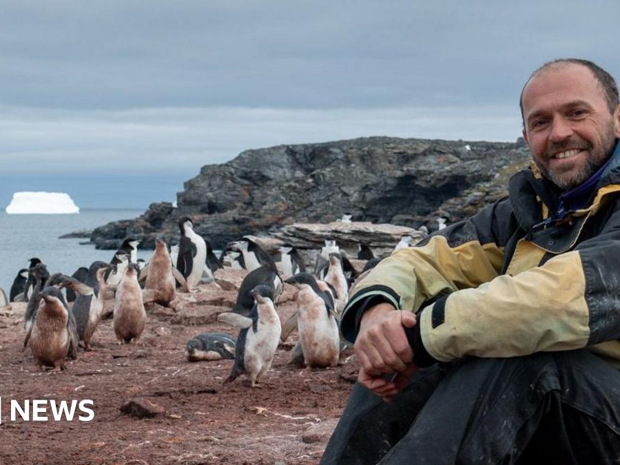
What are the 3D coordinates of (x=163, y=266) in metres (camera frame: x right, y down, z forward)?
(-2.06, 0.48, 14.09)

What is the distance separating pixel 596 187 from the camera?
284 centimetres

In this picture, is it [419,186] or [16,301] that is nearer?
[16,301]

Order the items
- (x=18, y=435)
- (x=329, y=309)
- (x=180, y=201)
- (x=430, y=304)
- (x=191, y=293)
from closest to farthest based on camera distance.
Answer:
(x=430, y=304) → (x=18, y=435) → (x=329, y=309) → (x=191, y=293) → (x=180, y=201)

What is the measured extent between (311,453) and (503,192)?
3419 cm

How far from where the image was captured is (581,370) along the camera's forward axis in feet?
8.20

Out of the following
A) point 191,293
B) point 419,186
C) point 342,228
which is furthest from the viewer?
point 419,186

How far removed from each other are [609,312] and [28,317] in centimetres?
1036

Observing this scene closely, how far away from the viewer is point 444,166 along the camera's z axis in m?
62.0

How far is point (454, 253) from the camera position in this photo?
3.16 m

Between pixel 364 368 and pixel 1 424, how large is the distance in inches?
155

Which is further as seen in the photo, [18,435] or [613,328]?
[18,435]

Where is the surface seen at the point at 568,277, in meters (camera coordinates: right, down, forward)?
(0.65, 0.11, 2.51)

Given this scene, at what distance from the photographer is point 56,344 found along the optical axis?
338 inches

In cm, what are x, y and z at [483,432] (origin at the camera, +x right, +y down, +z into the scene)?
(43, 49, 247)

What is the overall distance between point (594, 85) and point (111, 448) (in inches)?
121

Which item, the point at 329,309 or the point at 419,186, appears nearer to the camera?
the point at 329,309

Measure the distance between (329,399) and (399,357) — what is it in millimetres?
3945

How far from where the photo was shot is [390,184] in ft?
190

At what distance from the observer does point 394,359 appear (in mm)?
2678

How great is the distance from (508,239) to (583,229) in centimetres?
33

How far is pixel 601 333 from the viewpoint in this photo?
2497mm

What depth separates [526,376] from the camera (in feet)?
8.23
